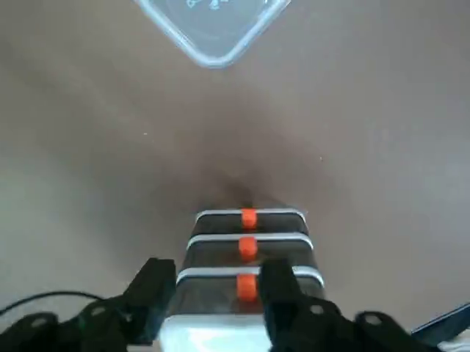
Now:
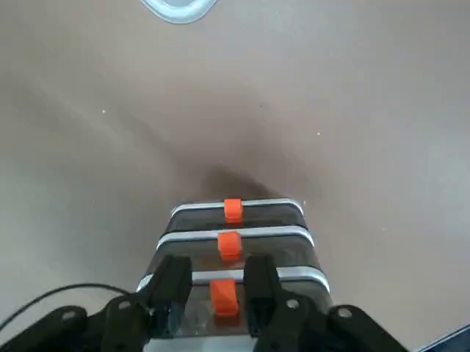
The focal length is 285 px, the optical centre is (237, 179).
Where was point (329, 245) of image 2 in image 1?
[325, 247]
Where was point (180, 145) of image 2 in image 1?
[206, 162]
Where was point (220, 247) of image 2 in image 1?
[241, 249]
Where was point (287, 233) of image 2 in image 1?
[292, 239]
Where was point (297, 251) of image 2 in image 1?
[300, 253]
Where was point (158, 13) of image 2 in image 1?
[195, 59]
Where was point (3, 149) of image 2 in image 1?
[59, 159]
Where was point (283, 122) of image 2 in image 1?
[292, 147]
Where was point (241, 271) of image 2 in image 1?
[257, 268]
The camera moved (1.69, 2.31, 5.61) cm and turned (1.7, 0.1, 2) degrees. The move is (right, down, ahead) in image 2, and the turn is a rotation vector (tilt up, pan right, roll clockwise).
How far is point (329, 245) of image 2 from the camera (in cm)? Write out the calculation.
Same point in image 1: (325, 247)
Lens distortion: small
With the camera's turn undone = (325, 247) rotated by (-1.7, -0.1, -2) degrees = (328, 253)
Disparity in y = 253 − 245 = 8 px, too small to triangulate
Depth by eye ≈ 29.7 cm
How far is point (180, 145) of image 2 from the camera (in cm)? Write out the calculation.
Same point in image 1: (206, 162)
Lens distortion: small
With the camera's turn undone = (206, 162) rotated by (-1.7, -0.1, -2) degrees = (205, 172)
Disparity in y = 172 − 145 = 27 px
Pixels from centre = 172 − 179 = -7 px
Depth = (focal length × move down − pixels from centre × move ahead) ÷ disparity = (285 × 2.31 − (-7) × 5.61) ÷ 27 = (658.35 − (-39.27)) ÷ 27 = 697.62 ÷ 27 = 25.8 cm
